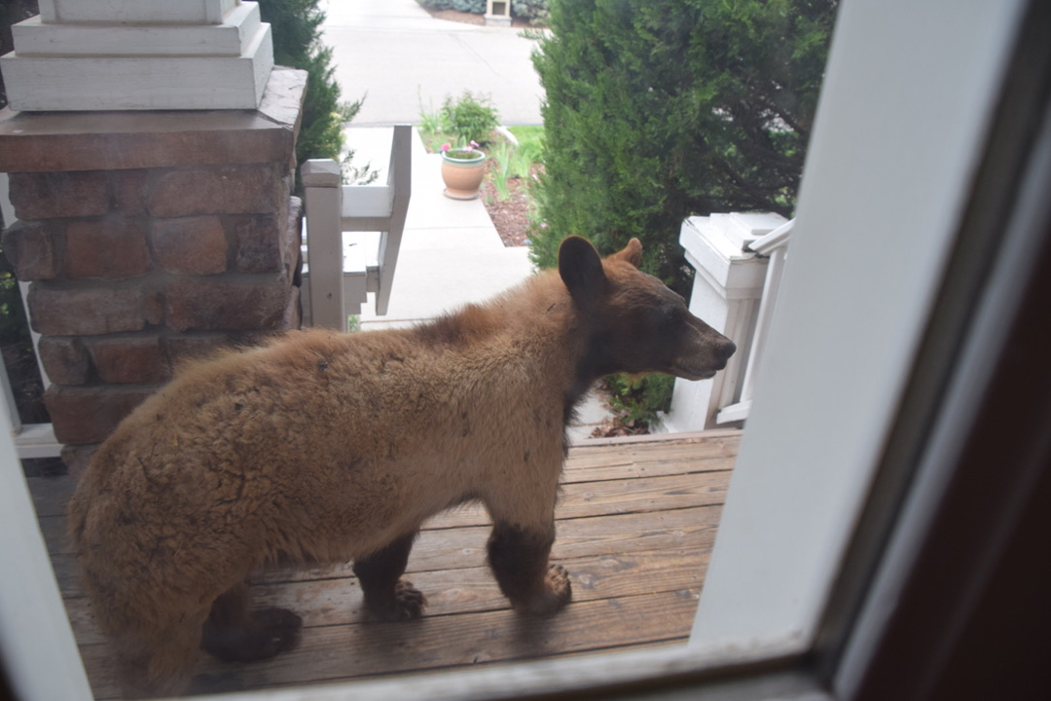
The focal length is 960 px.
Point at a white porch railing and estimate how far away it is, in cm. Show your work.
Location: (352, 214)
Endpoints: (325, 326), (396, 127)
Apparent span = √((396 − 325)² + (326 − 127)²) = 211 px
Real span ≈ 55.0 cm
Distance from the camera = focal length × real span / apparent span = 960 × 55.0 / 211 = 250.2 cm
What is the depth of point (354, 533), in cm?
184.1
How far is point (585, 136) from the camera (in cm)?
356.2
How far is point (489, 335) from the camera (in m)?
1.999
